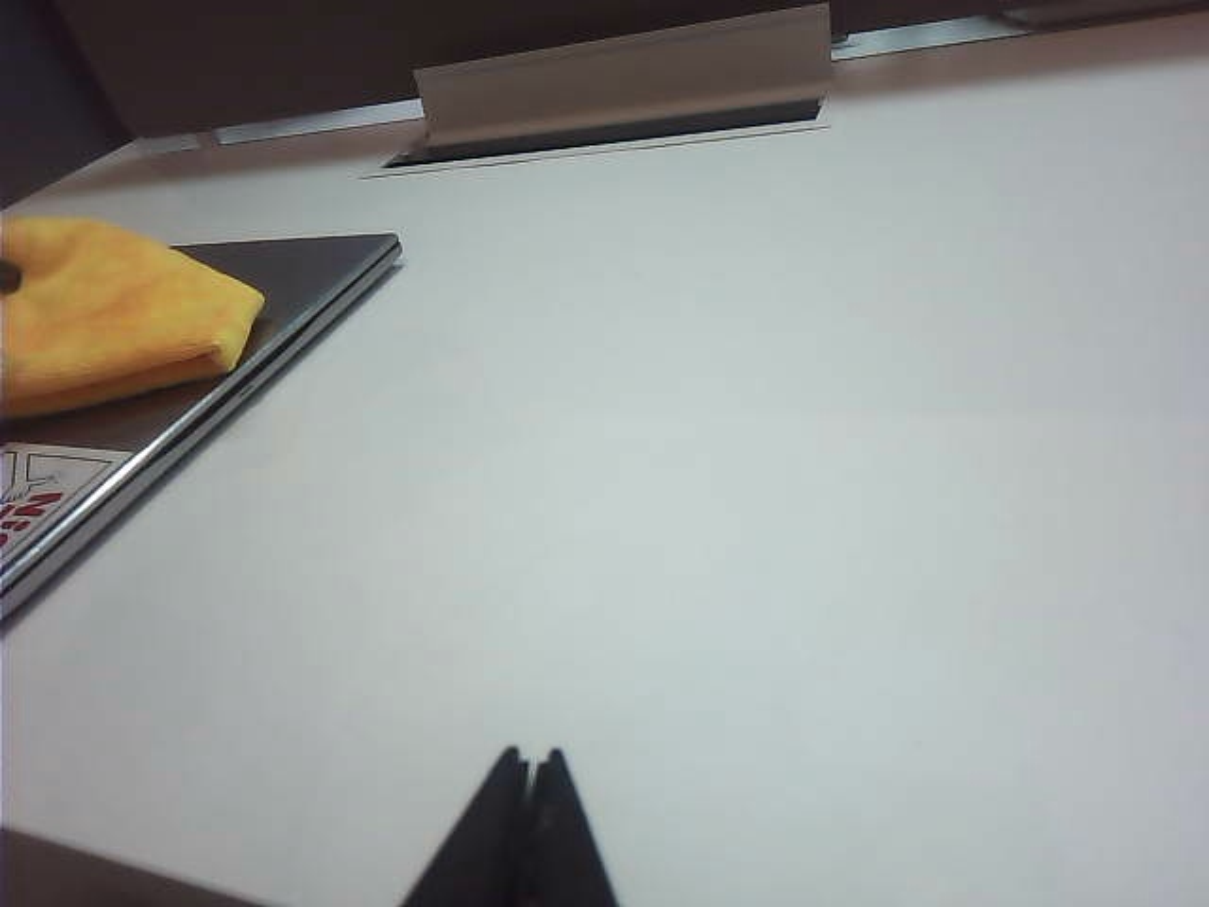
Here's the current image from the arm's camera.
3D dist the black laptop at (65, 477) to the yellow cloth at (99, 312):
10.2 cm.
